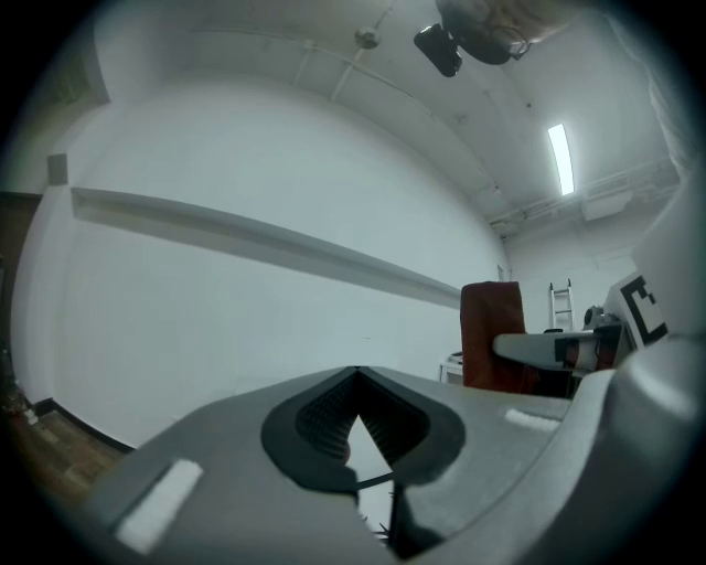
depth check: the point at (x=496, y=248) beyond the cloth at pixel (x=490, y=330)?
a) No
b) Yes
b
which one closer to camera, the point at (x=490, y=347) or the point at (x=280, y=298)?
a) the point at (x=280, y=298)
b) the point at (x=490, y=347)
b
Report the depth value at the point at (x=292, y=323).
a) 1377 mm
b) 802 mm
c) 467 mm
b
